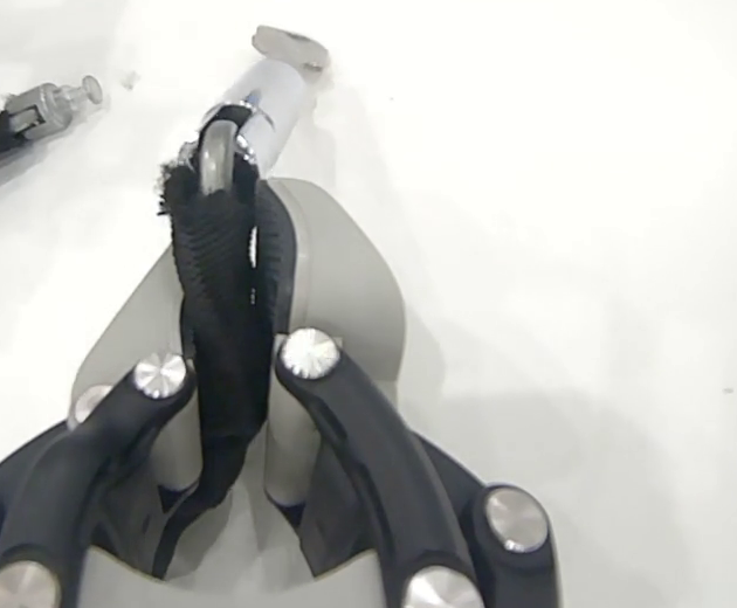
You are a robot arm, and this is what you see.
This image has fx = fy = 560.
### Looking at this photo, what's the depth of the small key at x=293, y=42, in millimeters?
about 170 millimeters

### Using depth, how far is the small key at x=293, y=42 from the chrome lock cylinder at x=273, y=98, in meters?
about 0.050 meters

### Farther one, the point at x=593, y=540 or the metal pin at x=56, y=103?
the metal pin at x=56, y=103

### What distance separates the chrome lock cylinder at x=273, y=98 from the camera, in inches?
about 5.2 inches

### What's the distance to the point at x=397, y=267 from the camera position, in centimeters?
about 14.8 centimeters

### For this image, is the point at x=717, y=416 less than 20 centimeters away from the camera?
yep

